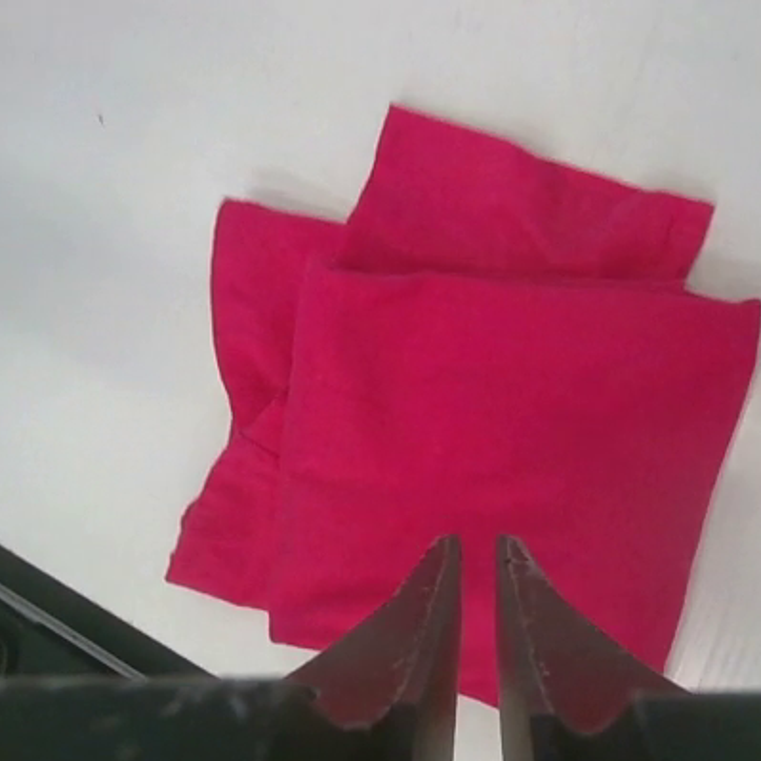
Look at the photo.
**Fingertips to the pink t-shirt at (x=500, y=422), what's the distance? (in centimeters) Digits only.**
17.3

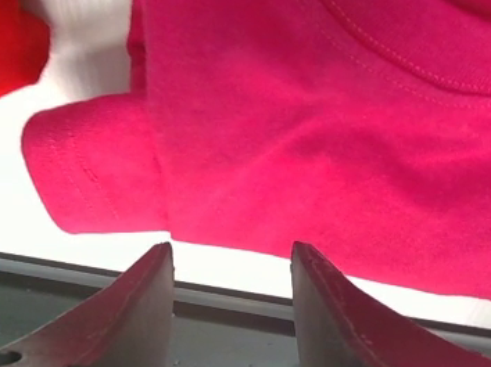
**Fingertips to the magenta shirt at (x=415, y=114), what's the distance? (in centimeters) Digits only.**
6.8

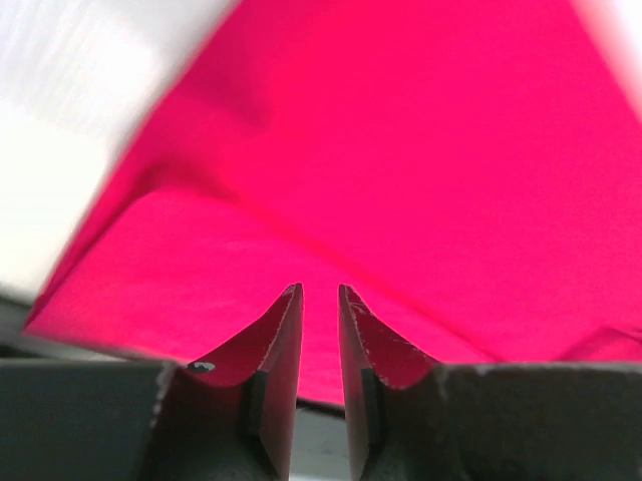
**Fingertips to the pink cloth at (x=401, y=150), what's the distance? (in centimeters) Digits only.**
9.3

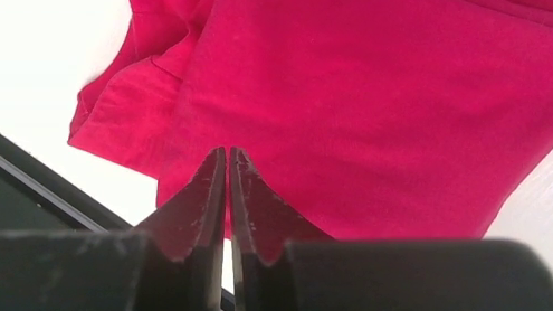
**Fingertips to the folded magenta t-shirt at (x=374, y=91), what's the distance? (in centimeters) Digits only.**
11.5

